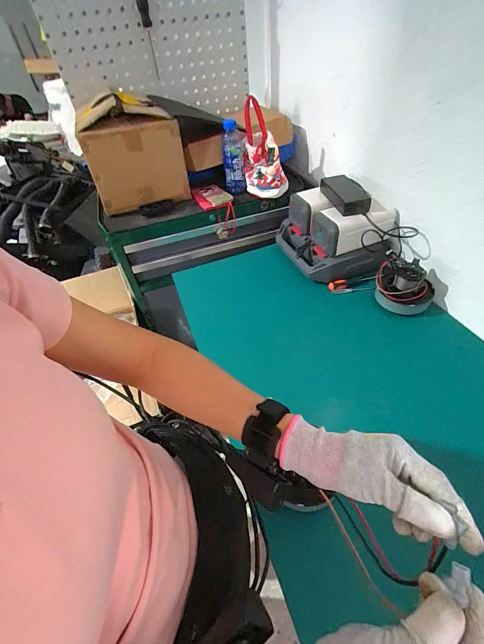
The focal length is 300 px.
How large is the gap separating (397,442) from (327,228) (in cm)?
64.8

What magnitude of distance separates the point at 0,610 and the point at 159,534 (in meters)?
0.162

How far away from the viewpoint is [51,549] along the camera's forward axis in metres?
0.150

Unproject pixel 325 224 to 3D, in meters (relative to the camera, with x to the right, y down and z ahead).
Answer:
(0.220, -0.257, 0.790)

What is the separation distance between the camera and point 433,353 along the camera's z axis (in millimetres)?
733

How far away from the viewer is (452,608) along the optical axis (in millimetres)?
190

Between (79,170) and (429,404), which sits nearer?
(429,404)

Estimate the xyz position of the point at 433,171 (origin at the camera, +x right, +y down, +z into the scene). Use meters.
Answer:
(0.456, -0.358, 0.718)

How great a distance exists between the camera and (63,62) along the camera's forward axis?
3.138 ft

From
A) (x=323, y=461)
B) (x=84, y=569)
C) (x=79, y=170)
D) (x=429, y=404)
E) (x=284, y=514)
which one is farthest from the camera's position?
(x=79, y=170)

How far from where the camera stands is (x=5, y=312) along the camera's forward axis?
186 millimetres

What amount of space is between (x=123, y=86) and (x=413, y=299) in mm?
1132

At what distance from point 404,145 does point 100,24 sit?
978mm

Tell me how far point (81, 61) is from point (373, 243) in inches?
42.92

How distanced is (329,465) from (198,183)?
102.2 cm

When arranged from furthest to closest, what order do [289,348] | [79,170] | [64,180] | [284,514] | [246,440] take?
1. [79,170]
2. [64,180]
3. [289,348]
4. [284,514]
5. [246,440]

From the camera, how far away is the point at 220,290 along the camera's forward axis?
98.6cm

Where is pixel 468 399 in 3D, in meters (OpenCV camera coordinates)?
(0.510, 0.174, 0.676)

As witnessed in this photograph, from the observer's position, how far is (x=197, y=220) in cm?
96.0

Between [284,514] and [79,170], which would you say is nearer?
[284,514]

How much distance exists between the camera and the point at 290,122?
1.066 metres

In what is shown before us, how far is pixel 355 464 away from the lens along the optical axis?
0.788ft

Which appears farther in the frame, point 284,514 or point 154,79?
point 154,79
